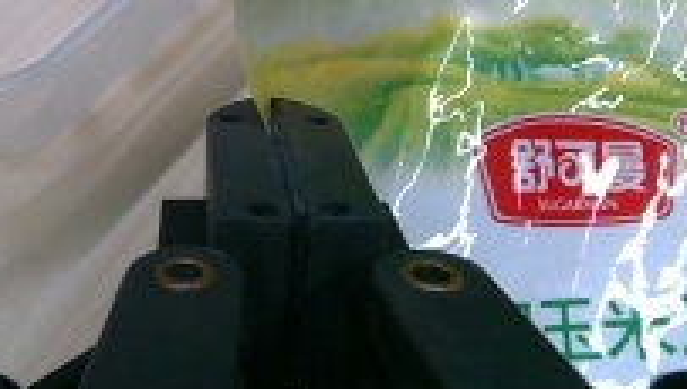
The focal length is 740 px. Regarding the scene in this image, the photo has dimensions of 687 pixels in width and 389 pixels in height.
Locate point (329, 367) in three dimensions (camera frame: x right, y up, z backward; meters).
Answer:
(-0.002, -0.020, -0.088)

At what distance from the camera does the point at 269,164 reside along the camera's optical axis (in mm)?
96

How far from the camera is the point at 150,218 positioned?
7.86 inches

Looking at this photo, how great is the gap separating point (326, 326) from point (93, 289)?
0.396 ft

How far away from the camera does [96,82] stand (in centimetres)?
19.5

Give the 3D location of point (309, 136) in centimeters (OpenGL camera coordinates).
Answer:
(-0.5, 0.8, -10.3)

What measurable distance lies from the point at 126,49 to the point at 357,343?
0.141 meters

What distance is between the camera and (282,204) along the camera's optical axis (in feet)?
0.285

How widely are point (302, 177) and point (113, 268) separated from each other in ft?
0.383

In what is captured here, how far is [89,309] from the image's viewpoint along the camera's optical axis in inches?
7.32

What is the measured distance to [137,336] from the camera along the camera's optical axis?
65 millimetres

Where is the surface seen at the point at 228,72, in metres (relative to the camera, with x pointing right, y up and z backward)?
(-0.036, 0.038, -0.225)

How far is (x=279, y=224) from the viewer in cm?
8.3

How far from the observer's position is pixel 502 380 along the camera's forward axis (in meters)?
0.065

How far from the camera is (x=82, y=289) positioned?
7.37 inches

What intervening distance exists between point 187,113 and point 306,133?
120mm
